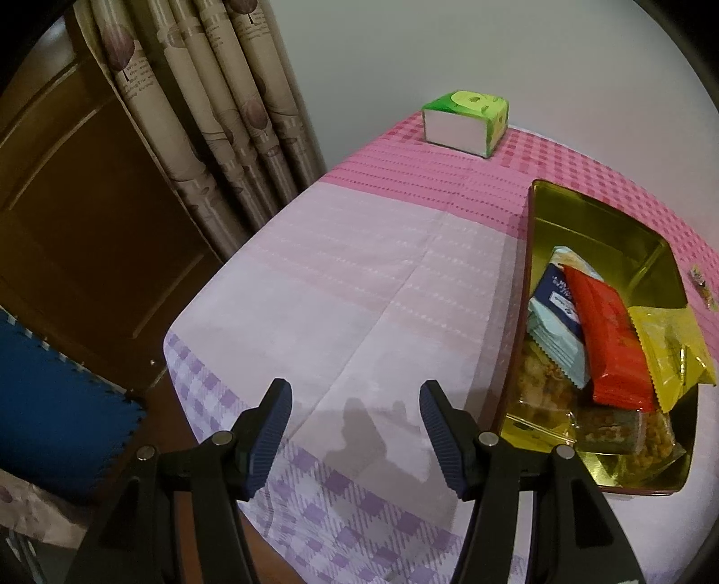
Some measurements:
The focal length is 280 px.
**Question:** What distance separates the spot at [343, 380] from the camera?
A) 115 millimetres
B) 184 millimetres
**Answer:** B

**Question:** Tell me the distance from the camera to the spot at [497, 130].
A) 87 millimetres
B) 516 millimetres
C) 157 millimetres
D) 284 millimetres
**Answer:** D

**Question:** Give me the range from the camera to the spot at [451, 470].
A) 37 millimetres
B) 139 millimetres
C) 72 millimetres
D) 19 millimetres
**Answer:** C

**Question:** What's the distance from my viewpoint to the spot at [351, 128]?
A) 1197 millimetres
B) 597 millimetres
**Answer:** B

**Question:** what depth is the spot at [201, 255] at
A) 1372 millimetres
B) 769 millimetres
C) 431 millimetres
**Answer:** B

